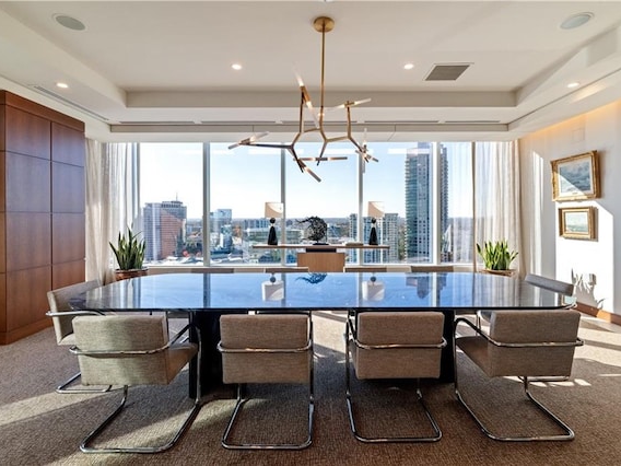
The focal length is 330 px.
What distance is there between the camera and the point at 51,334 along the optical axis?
3.90m

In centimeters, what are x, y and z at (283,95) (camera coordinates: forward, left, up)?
(420, 33, 172)

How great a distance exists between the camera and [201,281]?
9.48 feet

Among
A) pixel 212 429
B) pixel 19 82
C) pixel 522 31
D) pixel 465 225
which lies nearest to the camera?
pixel 212 429

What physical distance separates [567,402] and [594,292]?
9.21ft

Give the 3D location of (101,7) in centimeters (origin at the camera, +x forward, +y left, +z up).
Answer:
(257, 156, 169)

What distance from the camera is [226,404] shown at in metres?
2.38

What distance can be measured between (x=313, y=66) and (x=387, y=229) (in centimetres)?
365

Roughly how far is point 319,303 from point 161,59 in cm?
300

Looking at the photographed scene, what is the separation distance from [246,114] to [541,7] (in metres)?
3.32

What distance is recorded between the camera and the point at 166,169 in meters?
6.45

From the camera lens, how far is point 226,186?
21.1ft

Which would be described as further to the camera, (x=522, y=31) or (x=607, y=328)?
(x=607, y=328)

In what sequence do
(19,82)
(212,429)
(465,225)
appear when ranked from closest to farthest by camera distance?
(212,429), (19,82), (465,225)

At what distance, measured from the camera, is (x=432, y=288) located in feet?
8.32

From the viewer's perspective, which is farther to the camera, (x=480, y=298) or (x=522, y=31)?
(x=522, y=31)

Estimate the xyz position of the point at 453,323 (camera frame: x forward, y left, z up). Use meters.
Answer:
(2.44, -1.07, -0.67)

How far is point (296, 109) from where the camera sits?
14.0 ft

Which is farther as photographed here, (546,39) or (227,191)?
(227,191)

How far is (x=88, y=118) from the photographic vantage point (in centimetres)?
472

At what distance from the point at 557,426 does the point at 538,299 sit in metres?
0.78

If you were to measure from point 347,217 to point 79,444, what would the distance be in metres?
5.01

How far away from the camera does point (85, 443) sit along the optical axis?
1.99 metres
